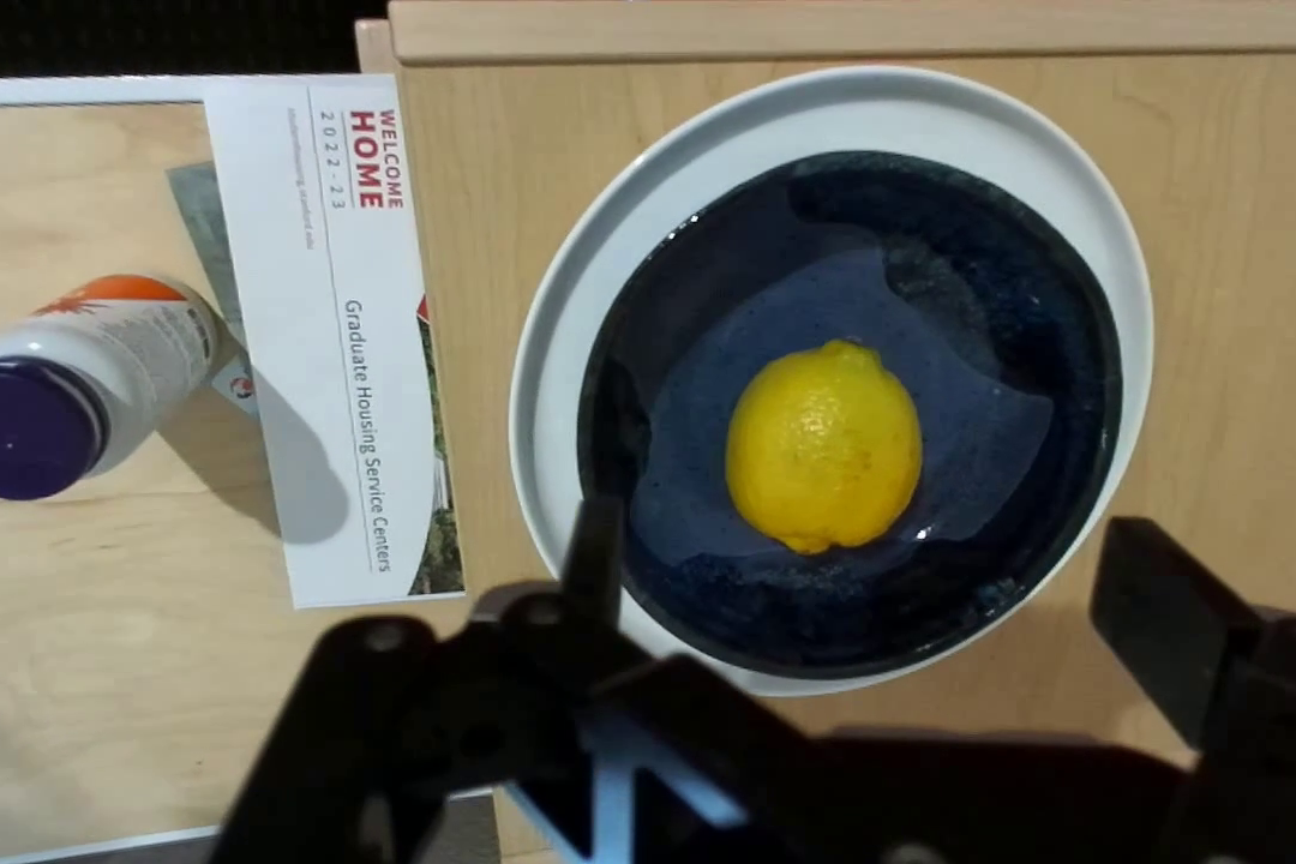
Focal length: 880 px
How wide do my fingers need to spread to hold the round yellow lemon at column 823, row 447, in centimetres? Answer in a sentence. A grasp on the round yellow lemon at column 823, row 447 requires a jaw opening of about 6.8 centimetres.
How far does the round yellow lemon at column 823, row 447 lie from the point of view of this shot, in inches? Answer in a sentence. The estimated depth of the round yellow lemon at column 823, row 447 from the camera is 11.6 inches.
